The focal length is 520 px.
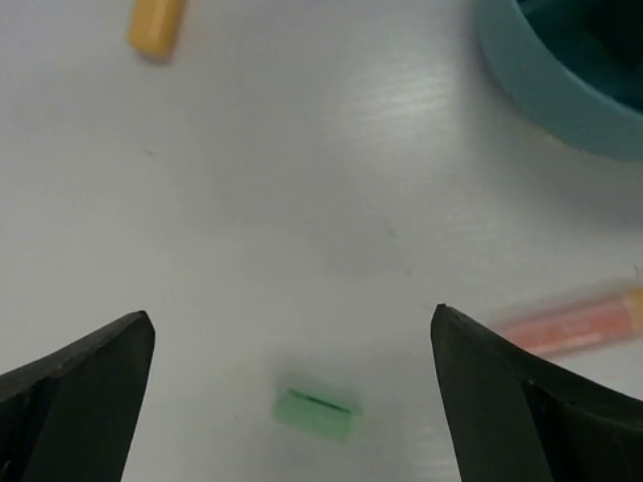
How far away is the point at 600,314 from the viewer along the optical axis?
24.6cm

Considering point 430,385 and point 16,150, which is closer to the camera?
point 430,385

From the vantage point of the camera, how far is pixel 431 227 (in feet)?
0.86

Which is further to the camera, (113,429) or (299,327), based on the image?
(299,327)

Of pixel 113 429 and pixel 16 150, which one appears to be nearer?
pixel 113 429

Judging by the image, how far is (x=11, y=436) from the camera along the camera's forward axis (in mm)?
79

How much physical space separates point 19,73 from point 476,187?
270 mm

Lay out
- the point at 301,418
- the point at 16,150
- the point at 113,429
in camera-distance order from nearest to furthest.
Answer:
the point at 113,429 → the point at 301,418 → the point at 16,150

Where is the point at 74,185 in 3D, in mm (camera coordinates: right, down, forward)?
(-143, -32, 298)

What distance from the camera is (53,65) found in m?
0.30

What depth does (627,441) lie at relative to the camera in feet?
0.20

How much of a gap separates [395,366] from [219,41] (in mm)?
197

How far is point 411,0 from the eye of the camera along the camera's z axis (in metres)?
0.26

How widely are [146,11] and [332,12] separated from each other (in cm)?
9.7

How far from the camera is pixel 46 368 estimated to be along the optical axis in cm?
9.9

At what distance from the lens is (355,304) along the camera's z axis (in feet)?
0.89

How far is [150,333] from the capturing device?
0.503ft

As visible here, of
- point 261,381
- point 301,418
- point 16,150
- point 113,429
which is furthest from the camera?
point 16,150

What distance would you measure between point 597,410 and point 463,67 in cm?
21.5

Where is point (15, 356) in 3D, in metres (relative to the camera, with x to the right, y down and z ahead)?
(-0.186, 0.070, 0.307)

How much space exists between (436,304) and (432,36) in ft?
0.44

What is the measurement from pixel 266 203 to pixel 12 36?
7.36 inches

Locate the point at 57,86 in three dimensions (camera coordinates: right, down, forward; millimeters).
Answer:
(-154, -90, 300)
